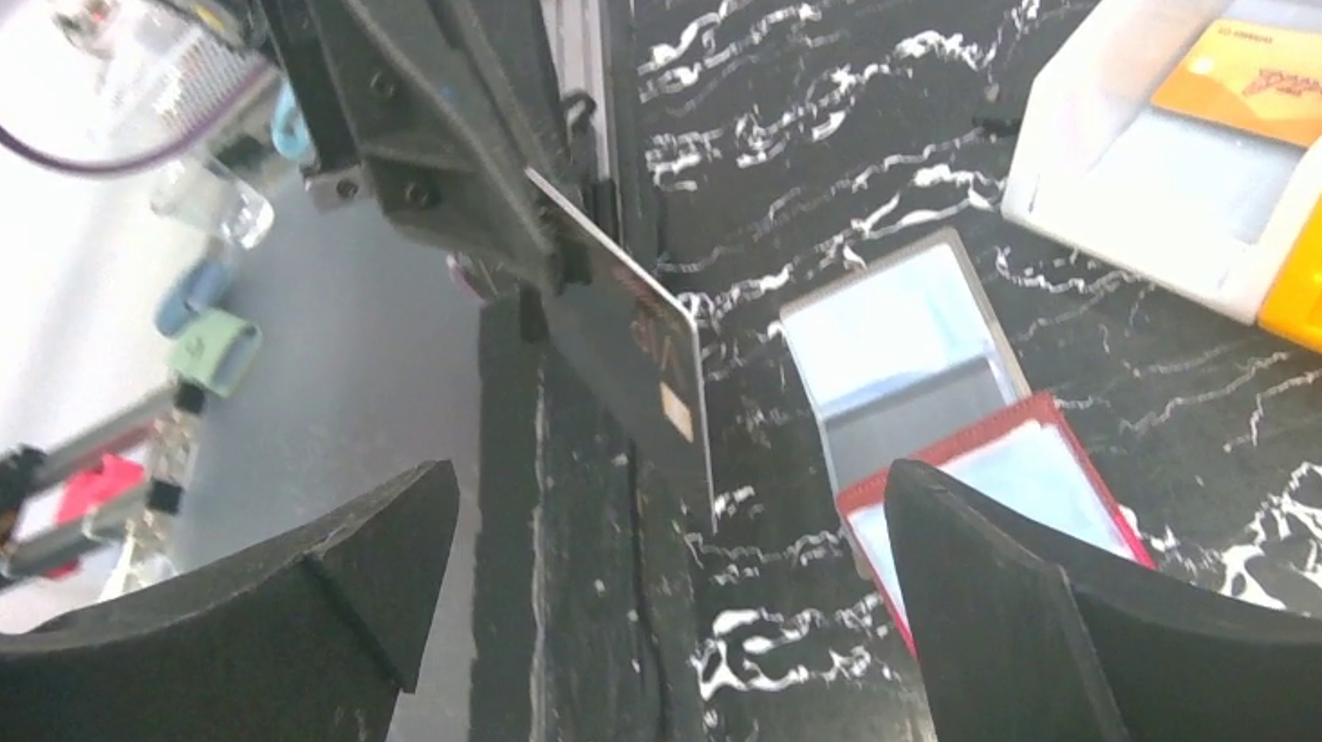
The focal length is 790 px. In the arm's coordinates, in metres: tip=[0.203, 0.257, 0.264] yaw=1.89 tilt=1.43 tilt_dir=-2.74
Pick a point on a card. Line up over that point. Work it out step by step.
Card: pixel (1266, 78)
Going straight down, the gripper lands at: (949, 670)
Error right in the image ≈ 0.196 m
Error up in the image ≈ 0.245 m
Image right, in the arm's axes = (cos(yaw), sin(yaw)) = (cos(1.89), sin(1.89)) = (-0.314, 0.949)
Image up, in the arm's axes = (-sin(yaw), cos(yaw)) = (-0.949, -0.314)
Move = error right * image right + error up * image up = 0.196 * (-0.314, 0.949) + 0.245 * (-0.949, -0.314) = (-0.294, 0.109) m
Goal = tip + move = (0.203, 0.257) + (-0.294, 0.109) = (-0.091, 0.366) m
Length of the move = sqrt((-0.294)^2 + 0.109^2) = 0.314 m
Lined up to begin with (within 0.02 m)? 0.314 >= 0.02, so no
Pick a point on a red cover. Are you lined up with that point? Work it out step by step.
Red cover: pixel (862, 497)
Going straight down, the gripper lands at: (949, 670)
Error right in the image ≈ -0.019 m
Error up in the image ≈ 0.071 m
Image right, in the arm's axes = (cos(yaw), sin(yaw)) = (cos(1.89), sin(1.89)) = (-0.314, 0.949)
Image up, in the arm's axes = (-sin(yaw), cos(yaw)) = (-0.949, -0.314)
Move = error right * image right + error up * image up = -0.019 * (-0.314, 0.949) + 0.071 * (-0.949, -0.314) = (-0.061, -0.040) m
Goal = tip + move = (0.203, 0.257) + (-0.061, -0.040) = (0.142, 0.217) m
Length of the move = sqrt((-0.061)^2 + (-0.040)^2) = 0.073 m
Lined up (within 0.02 m)? 0.073 >= 0.02, so no
